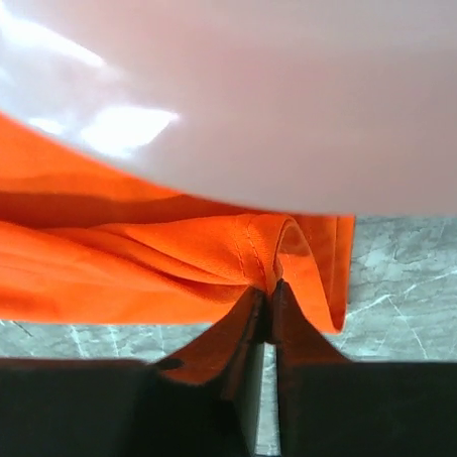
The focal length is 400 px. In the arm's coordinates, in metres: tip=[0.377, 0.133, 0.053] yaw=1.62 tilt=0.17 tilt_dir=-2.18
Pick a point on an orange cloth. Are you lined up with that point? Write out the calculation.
Orange cloth: at (65, 239)
Spot straight below the gripper: (279, 249)
Gap right in the image: about -0.105 m
Gap up in the image: about -0.013 m, ignoring height (the point only appears above the landing spot because of the viewpoint)
Image right, in the arm's axes = (cos(yaw), sin(yaw)) = (cos(1.62), sin(1.62)) = (-0.049, 0.999)
Image up, in the arm's axes = (-sin(yaw), cos(yaw)) = (-0.999, -0.049)
Move = gap right * image right + gap up * image up = -0.105 * (-0.049, 0.999) + (-0.013) * (-0.999, -0.049) = (0.018, -0.104) m
New position = tip + move = (0.377, 0.133) + (0.018, -0.104) = (0.395, 0.029) m
Length of the move = sqrt(0.018^2 + (-0.104)^2) = 0.106 m
Lined up (within 0.02 m)? 0.106 >= 0.02, so no
